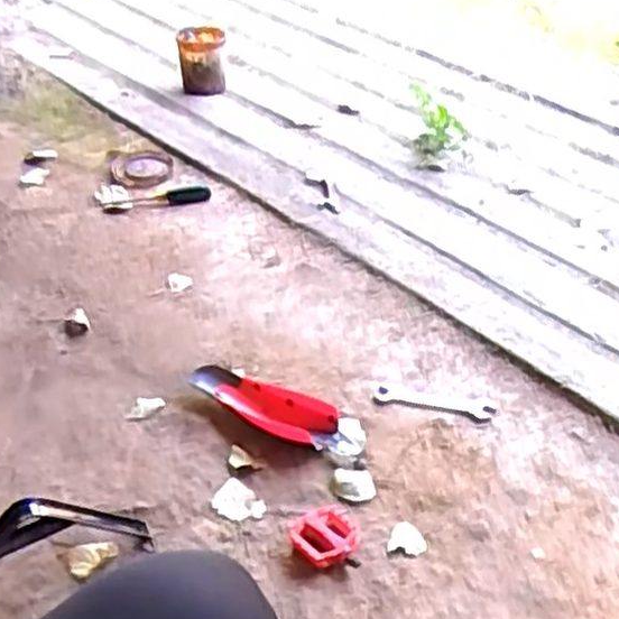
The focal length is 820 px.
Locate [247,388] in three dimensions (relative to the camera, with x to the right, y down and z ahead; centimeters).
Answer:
(-9.0, 11.6, 120.1)

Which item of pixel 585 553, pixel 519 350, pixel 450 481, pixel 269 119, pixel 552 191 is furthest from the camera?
pixel 269 119

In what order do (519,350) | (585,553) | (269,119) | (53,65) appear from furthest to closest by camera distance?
(53,65) → (269,119) → (519,350) → (585,553)

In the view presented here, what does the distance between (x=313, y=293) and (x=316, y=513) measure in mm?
469

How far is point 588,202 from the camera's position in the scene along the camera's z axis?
1.609m

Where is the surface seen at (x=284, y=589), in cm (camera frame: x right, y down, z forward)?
(-3.1, 33.4, 96.1)

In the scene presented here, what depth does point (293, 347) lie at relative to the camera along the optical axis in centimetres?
128.6

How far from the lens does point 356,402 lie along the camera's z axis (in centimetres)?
121.1

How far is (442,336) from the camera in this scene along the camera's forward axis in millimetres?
1293

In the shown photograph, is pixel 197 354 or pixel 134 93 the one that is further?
pixel 134 93

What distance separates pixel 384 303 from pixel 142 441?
469mm

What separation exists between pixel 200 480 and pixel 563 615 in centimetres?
49.1

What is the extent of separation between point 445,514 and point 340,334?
14.96 inches

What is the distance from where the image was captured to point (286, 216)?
5.220ft

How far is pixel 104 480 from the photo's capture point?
1099 millimetres

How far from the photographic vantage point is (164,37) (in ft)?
7.692

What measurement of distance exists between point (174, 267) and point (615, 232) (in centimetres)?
81.4

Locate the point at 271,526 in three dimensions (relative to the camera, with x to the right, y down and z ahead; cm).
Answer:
(-4.8, 27.8, 104.0)

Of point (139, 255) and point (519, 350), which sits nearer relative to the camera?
point (519, 350)

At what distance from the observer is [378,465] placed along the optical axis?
112.1cm

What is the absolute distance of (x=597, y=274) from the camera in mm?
1428

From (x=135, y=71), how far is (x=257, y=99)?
367 millimetres

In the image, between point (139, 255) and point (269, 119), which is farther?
point (269, 119)
